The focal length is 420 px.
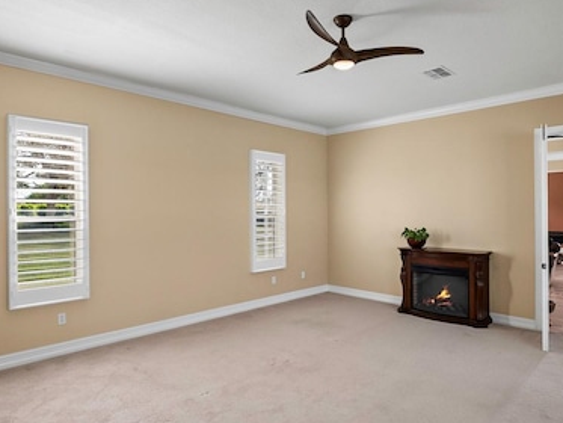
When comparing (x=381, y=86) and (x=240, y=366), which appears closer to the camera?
(x=240, y=366)

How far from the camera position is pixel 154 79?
487cm

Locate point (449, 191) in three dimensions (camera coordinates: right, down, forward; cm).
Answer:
(240, -28, 581)

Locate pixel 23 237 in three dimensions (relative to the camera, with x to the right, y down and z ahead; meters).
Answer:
(-2.45, 0.27, 4.17)

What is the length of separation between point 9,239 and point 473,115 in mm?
5568

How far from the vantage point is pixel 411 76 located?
15.0ft

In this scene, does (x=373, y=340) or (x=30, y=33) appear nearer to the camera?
(x=30, y=33)

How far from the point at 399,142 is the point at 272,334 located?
3.52 meters

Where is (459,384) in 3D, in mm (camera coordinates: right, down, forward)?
(1509, 1462, 3357)

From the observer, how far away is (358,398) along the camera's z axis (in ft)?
10.4

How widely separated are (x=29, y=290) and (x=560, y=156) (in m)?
10.2

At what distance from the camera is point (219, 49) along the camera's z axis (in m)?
3.93

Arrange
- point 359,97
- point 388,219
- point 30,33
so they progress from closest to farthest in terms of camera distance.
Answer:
point 30,33
point 359,97
point 388,219

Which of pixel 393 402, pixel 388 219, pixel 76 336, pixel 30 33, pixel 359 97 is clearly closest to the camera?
pixel 393 402

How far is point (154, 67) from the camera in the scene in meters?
4.47

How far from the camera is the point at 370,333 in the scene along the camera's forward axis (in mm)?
4852

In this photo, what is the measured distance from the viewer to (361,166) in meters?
6.92

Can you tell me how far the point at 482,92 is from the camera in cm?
513

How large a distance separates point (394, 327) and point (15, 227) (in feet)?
13.9

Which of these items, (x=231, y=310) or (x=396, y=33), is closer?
(x=396, y=33)

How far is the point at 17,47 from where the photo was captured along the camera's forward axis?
401 cm

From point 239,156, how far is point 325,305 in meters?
2.57

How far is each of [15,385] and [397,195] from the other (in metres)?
5.21
